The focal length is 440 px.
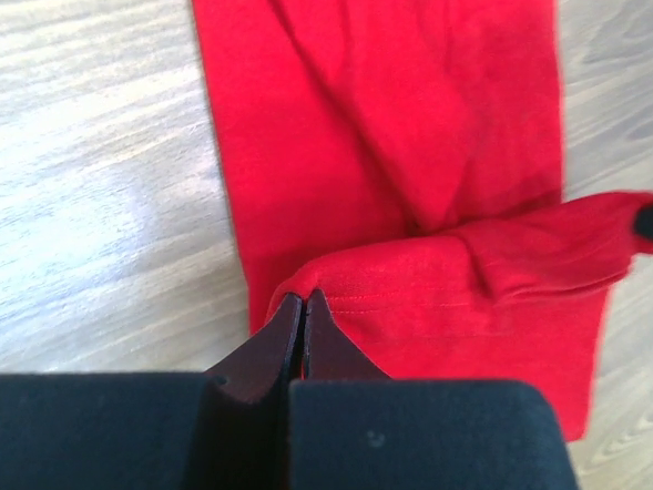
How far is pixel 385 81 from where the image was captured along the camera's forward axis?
0.211 meters

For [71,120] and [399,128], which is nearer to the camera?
[71,120]

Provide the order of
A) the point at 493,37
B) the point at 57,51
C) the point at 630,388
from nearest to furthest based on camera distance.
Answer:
the point at 57,51
the point at 493,37
the point at 630,388

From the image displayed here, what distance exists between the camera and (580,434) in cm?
28.2

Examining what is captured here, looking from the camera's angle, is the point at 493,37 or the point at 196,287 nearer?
the point at 196,287

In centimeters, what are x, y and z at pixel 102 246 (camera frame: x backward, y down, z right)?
(-18.8, 0.1, -9.8)

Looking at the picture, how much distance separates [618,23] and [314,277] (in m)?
0.267

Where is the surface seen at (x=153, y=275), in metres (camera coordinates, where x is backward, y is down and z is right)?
(-0.196, 0.014, -0.079)

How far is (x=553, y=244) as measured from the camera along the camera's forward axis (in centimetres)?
20.9

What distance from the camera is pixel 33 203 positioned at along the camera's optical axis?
17.7 centimetres

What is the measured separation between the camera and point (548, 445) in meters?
0.031

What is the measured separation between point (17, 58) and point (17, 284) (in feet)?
0.299

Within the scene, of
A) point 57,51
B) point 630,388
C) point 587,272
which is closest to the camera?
point 57,51

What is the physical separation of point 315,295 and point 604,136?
25.1cm

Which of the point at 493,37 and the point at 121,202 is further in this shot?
the point at 493,37

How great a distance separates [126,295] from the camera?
193mm

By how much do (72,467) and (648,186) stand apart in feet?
1.208

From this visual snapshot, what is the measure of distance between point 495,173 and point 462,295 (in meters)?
0.086

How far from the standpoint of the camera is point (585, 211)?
0.216 metres

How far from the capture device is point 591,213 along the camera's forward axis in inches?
8.47

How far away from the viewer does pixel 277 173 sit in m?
0.208

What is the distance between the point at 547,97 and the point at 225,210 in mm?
199

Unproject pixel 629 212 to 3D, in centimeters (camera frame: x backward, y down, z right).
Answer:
(-21.4, -1.6, 15.0)
